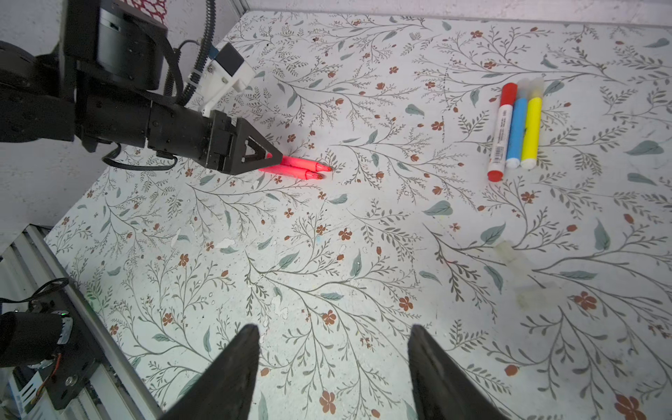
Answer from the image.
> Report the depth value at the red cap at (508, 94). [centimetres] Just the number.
31.9
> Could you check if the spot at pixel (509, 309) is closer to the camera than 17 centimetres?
No.
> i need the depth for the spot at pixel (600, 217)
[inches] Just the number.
9.6
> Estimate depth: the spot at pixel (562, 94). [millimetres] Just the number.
312
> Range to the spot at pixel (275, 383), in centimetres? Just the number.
26.0
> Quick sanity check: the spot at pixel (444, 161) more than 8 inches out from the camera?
Yes.
